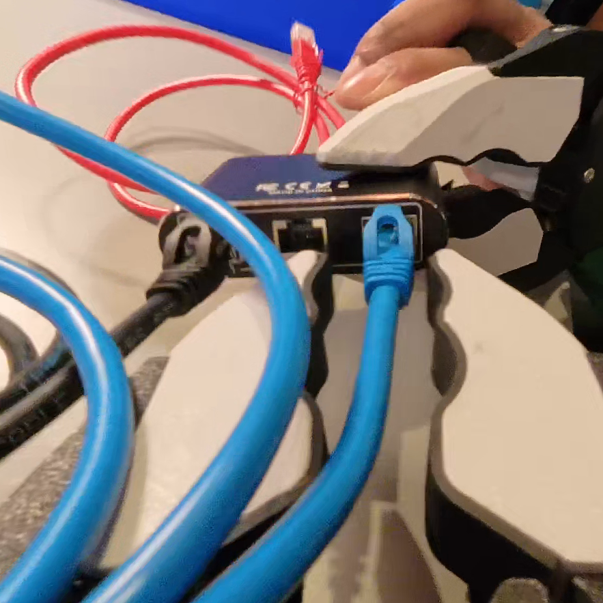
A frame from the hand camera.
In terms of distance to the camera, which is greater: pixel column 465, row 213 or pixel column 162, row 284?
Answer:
pixel column 465, row 213
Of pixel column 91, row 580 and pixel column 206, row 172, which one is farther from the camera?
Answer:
pixel column 206, row 172
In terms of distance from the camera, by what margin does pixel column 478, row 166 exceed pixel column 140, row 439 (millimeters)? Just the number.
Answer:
127
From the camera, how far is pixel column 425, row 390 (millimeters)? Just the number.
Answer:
228
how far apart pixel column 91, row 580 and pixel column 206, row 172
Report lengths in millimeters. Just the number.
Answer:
284
